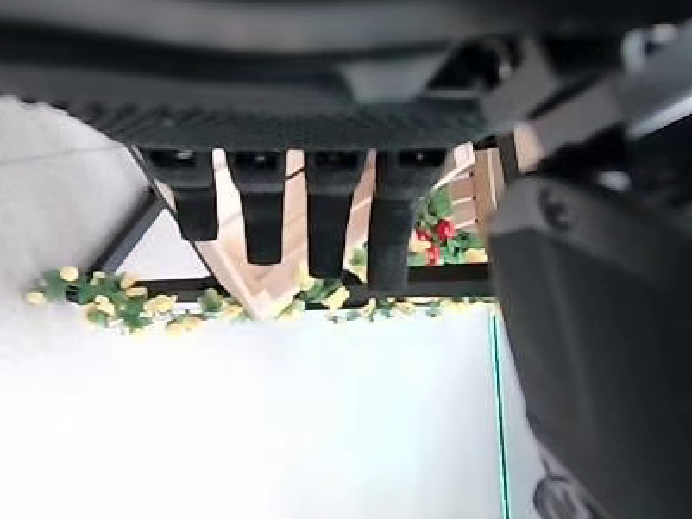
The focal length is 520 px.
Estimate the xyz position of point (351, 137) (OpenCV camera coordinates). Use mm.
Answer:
(0, -18, 80)

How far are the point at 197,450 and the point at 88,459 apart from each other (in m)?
0.286

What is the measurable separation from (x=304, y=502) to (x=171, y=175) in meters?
1.472

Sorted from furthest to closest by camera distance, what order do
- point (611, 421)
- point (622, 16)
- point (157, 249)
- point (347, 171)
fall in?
point (157, 249), point (347, 171), point (611, 421), point (622, 16)

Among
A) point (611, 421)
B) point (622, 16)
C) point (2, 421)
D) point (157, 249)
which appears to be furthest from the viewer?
point (157, 249)

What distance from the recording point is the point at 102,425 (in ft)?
2.769

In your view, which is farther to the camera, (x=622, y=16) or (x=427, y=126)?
(x=427, y=126)

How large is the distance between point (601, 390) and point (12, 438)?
84.1cm

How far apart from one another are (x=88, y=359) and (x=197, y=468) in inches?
14.63

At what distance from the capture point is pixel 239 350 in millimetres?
1233

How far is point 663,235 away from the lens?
0.193ft

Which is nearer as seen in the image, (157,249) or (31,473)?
(31,473)

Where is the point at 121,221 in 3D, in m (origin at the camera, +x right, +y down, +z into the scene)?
(-0.418, -0.072, 0.945)

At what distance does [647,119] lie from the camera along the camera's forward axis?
0.061 metres

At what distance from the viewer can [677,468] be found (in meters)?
0.069

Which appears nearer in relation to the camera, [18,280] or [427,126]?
[427,126]

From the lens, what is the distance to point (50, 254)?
793 millimetres

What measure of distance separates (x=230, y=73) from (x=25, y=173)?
86.5cm

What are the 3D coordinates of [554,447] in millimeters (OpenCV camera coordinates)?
(34, 31, 87)

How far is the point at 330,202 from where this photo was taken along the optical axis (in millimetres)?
135

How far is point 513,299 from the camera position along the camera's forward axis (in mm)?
80

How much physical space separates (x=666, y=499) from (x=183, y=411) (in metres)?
1.078

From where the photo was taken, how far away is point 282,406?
137.5 cm
